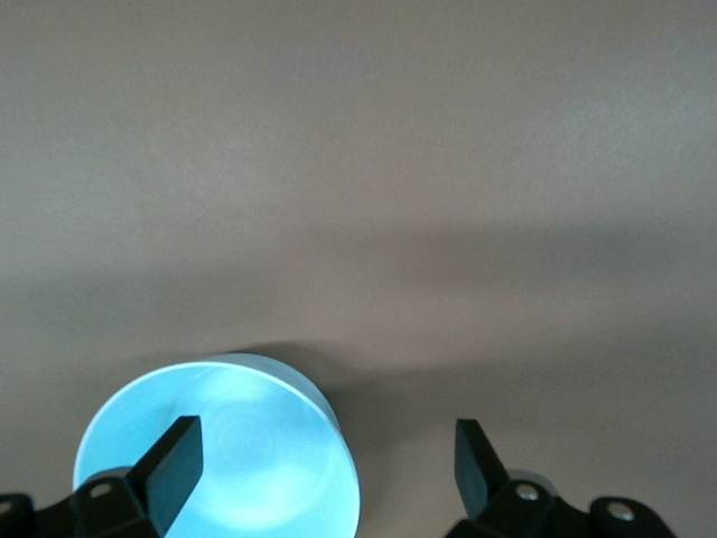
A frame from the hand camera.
i need the depth for the spot at (179, 490)
Tell me briefly.
Depth: 13 cm.

What's the distance to the spot at (124, 76) from the camera position? Tell me briefly.
The depth is 20 cm.

From the viewpoint of this shot, is the spot at (240, 29) under 10 cm away? Write 1 for yes and 0 for no.
0

The spot at (348, 166) and the spot at (30, 81): distance? Tell me briefly.
Around 15 cm.

Given 37 cm, is the spot at (348, 166) nearer the camera than that? Write 1 for yes and 0 for no.
1

Estimate the camera's range to the spot at (119, 311). Tell me briefly.
Somewhere near 22 cm.

Compute the depth of the spot at (234, 112) in camera coordinates. Tell me briefly.
Approximately 20 cm.

